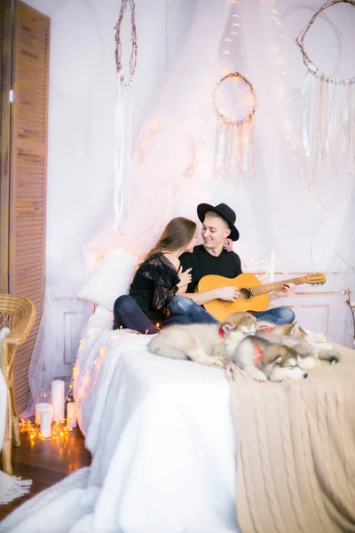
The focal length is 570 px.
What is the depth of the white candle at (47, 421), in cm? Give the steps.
Edge pixels: (47, 404), (45, 439)
Physical span ≈ 18.8 cm
Span in pixels = √((47 − 45)² + (439 − 404)²) = 35 px
Depth = focal length × physical span ÷ span in pixels = 570 × 18.8 ÷ 35 = 306.2 cm
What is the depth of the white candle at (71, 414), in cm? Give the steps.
Edge pixels: (70, 401), (72, 430)
Physical span ≈ 16.9 cm
Span in pixels = √((72 − 70)² + (430 − 401)²) = 29 px
Depth = focal length × physical span ÷ span in pixels = 570 × 16.9 ÷ 29 = 332.2 cm
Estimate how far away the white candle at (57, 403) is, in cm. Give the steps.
Edge pixels: (57, 379), (57, 421)
Physical span ≈ 24.9 cm
Span in pixels = 421 − 379 = 42 px
Depth = focal length × physical span ÷ span in pixels = 570 × 24.9 ÷ 42 = 337.9 cm
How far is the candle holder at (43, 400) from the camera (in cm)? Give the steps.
Edge pixels: (41, 388), (39, 425)
Physical span ≈ 22.1 cm
Span in pixels = √((41 − 39)² + (425 − 388)²) = 37 px
Depth = focal length × physical span ÷ span in pixels = 570 × 22.1 ÷ 37 = 340.5 cm
